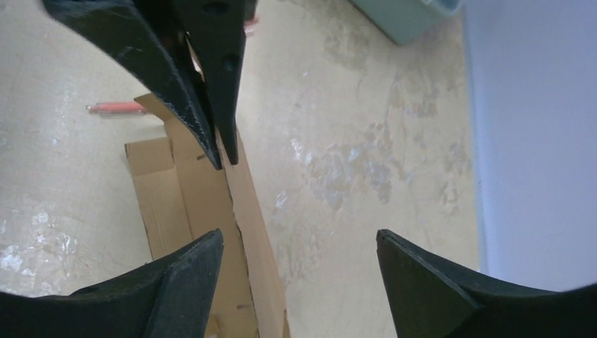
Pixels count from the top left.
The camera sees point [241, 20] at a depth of 0.104 m.
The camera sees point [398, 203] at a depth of 0.467 m.
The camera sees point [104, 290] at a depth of 0.073 m.
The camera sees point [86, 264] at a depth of 0.317 m.
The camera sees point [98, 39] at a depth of 0.097 m.
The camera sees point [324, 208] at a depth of 0.423 m.
